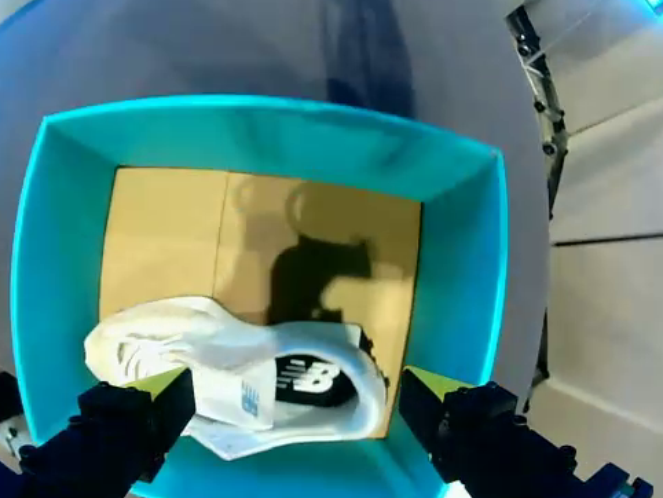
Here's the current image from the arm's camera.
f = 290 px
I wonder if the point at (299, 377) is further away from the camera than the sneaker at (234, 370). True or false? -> true
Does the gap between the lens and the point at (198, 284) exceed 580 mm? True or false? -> false
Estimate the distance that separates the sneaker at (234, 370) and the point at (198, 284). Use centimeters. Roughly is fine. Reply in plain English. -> distance from the sneaker at (234, 370) to the point at (198, 284) is roughly 14 cm
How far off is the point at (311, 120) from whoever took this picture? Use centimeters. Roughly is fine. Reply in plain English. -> The point at (311, 120) lies at roughly 18 cm from the camera.
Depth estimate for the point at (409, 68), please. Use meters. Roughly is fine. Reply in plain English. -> From the viewpoint of this photo, the point at (409, 68) is 0.34 m away.
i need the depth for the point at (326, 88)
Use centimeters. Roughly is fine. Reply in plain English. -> The point at (326, 88) sits 31 cm from the camera.
